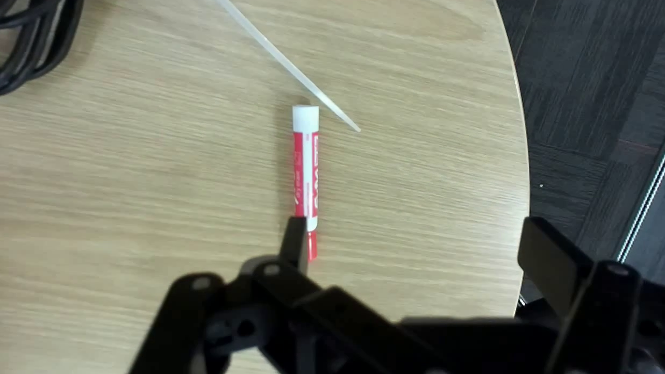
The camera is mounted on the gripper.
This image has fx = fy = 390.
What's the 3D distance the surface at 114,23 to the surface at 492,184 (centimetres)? 29.6
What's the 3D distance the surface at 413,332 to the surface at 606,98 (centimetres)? 129.7
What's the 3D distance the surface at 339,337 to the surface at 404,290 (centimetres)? 26.9
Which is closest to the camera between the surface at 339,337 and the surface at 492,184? surface at 339,337
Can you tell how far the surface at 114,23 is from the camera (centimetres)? 25.6
